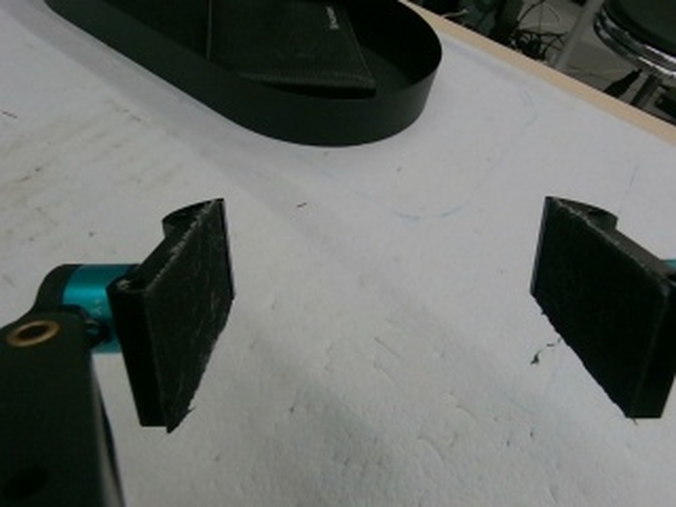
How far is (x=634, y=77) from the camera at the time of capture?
84.4 centimetres

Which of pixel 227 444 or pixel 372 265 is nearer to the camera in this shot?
pixel 227 444

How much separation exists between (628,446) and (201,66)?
0.837 feet

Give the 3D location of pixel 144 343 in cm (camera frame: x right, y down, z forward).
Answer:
(-3.1, 1.4, 7.3)

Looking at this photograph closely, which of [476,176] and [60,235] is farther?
[476,176]

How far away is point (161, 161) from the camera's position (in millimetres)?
223

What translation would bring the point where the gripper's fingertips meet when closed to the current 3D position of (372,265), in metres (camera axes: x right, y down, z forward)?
(0.005, -0.001, 0.090)

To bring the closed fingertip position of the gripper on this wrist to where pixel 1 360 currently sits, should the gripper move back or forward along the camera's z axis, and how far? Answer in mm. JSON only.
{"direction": "back", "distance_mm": 49}

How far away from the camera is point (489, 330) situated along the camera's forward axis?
190mm

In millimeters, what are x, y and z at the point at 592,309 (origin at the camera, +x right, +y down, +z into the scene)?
(50, 11, 89)

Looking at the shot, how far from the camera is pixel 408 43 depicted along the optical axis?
1.030 feet

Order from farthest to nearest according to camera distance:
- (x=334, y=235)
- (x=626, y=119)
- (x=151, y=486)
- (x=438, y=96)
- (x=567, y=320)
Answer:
(x=626, y=119)
(x=438, y=96)
(x=334, y=235)
(x=151, y=486)
(x=567, y=320)

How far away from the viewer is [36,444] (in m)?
0.050

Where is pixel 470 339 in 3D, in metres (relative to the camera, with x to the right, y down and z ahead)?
(0.054, 0.035, 0.186)

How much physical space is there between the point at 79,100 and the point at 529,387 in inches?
10.16

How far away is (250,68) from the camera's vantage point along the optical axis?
0.258 m

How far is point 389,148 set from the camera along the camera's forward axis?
257mm

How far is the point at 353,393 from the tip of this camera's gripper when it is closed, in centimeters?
6.8

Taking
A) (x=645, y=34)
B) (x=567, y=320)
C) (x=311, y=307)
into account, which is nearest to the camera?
(x=567, y=320)

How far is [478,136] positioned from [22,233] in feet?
0.790

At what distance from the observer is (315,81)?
261mm

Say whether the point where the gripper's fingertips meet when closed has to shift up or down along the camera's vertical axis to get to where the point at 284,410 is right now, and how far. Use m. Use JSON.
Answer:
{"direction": "down", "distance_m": 0.047}

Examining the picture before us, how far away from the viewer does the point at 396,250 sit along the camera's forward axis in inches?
8.27

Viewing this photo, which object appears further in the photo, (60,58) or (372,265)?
(60,58)

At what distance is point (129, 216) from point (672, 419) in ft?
0.775

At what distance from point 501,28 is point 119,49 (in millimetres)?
1595

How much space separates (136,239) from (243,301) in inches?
2.13
